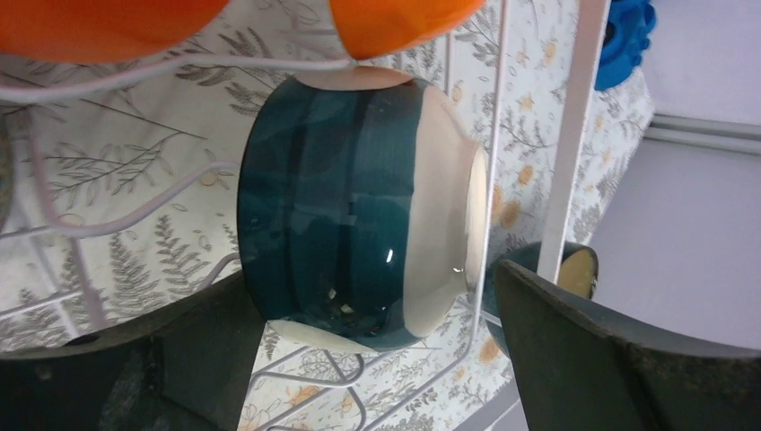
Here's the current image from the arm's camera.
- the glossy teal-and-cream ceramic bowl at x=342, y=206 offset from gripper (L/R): left: 1 cm
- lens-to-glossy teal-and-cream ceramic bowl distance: 10 cm
